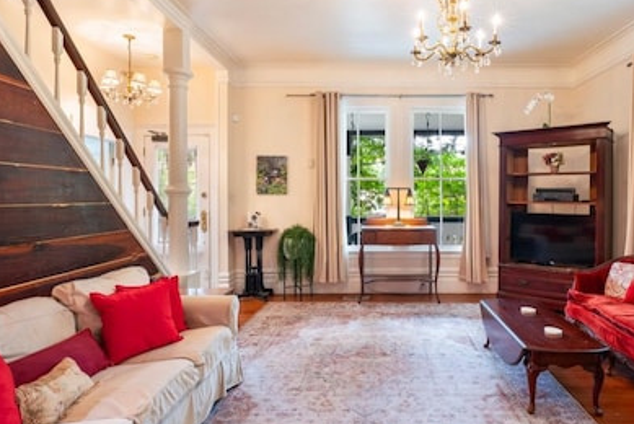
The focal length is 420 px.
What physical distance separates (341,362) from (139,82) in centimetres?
363

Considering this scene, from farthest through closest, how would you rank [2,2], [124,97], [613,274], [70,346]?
1. [124,97]
2. [2,2]
3. [613,274]
4. [70,346]

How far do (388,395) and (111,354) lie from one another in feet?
5.32

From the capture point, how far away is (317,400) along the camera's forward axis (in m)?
2.74

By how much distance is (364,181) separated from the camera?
5535mm

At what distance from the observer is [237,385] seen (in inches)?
118

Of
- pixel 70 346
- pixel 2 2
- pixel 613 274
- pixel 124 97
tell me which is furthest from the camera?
pixel 124 97

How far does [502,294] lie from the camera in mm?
4579

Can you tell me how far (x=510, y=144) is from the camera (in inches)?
179

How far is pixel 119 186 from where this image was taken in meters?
3.27

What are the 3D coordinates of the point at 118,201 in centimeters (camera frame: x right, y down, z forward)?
(-136, -9, 319)

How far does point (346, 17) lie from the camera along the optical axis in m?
3.79

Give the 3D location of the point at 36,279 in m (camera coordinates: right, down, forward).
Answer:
(-1.48, 0.35, 2.53)

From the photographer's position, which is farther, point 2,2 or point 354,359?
point 2,2

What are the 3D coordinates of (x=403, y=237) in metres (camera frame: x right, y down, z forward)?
(1.06, 0.29, 4.93)

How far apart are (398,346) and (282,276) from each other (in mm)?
2247

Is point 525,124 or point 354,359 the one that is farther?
point 525,124

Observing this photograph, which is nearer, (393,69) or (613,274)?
(613,274)

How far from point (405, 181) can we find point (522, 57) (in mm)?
2066

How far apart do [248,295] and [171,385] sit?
133 inches

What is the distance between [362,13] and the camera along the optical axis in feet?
12.1

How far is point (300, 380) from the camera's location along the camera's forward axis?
3.04 meters

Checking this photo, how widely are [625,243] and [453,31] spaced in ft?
9.34
